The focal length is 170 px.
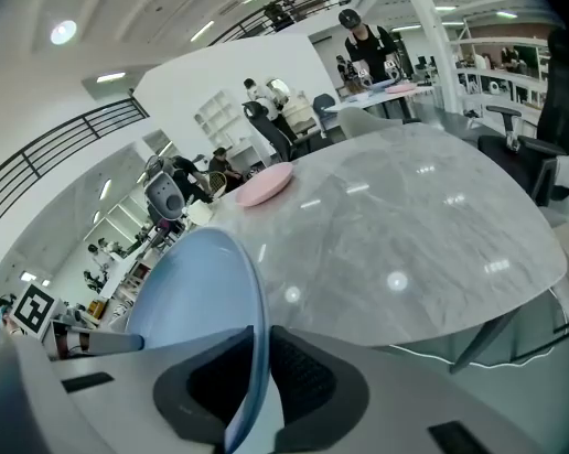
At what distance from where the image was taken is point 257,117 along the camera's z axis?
1433 millimetres

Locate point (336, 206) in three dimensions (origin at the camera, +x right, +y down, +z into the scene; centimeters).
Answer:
(11.3, -4.5, 35.8)

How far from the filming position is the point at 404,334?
14.5 cm

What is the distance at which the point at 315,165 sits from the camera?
0.564m

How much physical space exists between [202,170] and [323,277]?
420.2 centimetres

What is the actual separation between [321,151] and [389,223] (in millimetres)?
481

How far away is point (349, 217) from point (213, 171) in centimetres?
285.6

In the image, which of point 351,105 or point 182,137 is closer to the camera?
point 351,105

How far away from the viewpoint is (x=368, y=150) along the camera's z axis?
1.553ft

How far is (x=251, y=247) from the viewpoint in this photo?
0.393 m

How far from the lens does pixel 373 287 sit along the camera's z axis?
0.670ft

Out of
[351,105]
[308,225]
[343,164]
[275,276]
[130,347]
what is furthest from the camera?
[351,105]

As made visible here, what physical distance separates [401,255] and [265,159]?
3.806 metres

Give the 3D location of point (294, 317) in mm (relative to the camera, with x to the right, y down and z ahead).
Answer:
(18, 131, 220)

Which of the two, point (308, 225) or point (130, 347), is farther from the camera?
point (308, 225)

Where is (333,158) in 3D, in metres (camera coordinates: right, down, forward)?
(0.166, -0.232, 0.543)

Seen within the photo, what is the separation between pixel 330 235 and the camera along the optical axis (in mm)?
308

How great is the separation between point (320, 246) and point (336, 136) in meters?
3.442

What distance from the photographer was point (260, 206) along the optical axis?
1.746ft

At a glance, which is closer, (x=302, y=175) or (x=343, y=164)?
(x=343, y=164)

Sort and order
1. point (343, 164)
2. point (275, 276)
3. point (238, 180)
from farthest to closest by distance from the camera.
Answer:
point (238, 180), point (343, 164), point (275, 276)

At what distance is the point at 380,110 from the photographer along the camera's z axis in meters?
1.332

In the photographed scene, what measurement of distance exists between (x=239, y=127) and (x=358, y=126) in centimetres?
335.4
